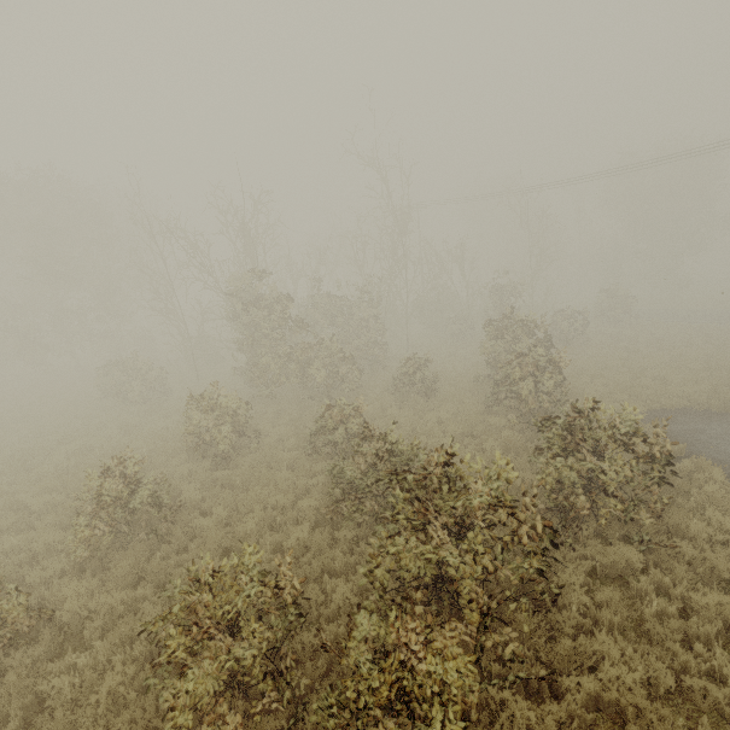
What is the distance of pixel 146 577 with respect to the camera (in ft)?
25.5

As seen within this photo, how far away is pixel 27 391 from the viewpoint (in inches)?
1000

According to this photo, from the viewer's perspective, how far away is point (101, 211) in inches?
1078

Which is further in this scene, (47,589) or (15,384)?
(15,384)

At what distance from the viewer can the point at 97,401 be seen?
68.8 feet

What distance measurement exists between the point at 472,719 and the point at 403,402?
40.8ft

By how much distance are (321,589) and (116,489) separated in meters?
4.99

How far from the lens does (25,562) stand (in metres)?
8.95

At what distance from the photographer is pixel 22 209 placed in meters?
27.4

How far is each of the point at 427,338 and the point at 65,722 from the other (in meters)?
28.2

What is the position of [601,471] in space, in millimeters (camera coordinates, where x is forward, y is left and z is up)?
(7483, -4568, -2044)

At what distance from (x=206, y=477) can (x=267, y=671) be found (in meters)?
7.50

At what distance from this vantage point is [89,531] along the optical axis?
852 cm

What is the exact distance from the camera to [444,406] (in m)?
15.2

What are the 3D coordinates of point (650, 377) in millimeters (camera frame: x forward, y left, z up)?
(18172, -13484, -559)

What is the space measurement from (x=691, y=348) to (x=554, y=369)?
43.3 ft

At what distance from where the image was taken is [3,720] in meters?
5.62

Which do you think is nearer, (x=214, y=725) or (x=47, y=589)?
(x=214, y=725)

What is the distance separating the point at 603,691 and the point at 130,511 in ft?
31.1

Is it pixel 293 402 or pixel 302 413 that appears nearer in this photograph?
pixel 302 413

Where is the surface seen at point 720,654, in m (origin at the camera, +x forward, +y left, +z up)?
(5.40, -4.92, -4.00)

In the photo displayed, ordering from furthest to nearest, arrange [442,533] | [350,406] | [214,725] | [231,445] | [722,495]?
[231,445] > [350,406] > [722,495] > [442,533] > [214,725]

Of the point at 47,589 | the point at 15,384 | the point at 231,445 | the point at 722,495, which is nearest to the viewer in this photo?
the point at 47,589
